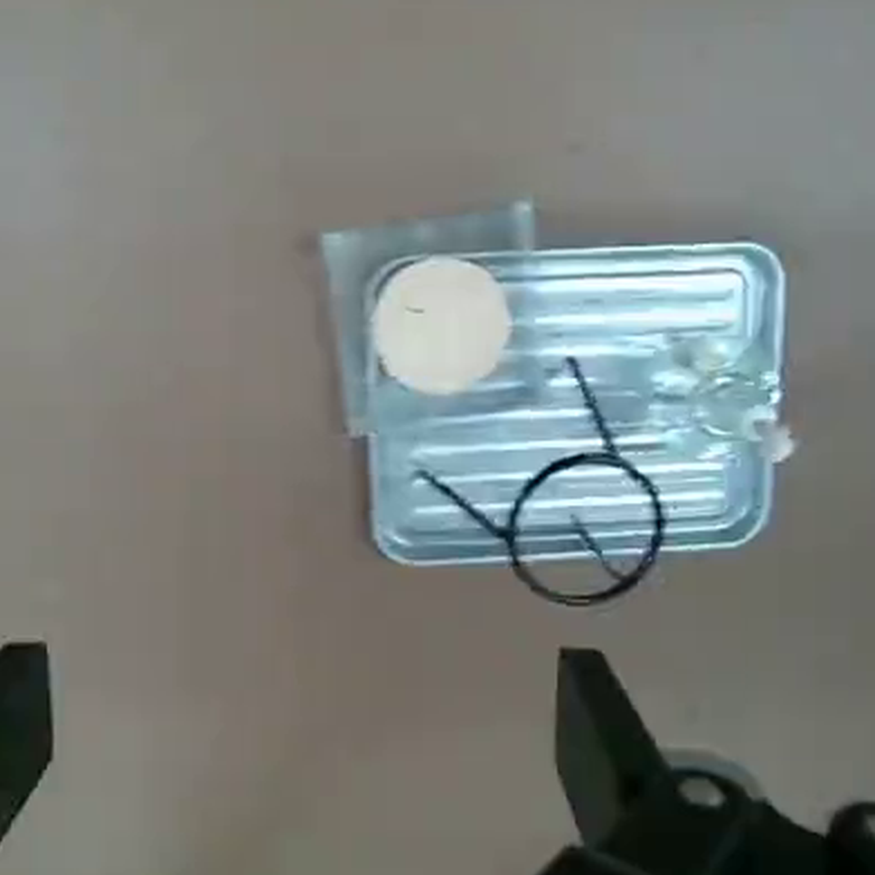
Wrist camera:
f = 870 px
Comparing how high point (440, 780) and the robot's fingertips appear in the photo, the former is lower.
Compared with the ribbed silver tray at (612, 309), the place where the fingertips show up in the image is lower.
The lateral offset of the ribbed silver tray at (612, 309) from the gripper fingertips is 16.1cm to the right.
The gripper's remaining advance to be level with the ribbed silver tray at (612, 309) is 39.5cm.
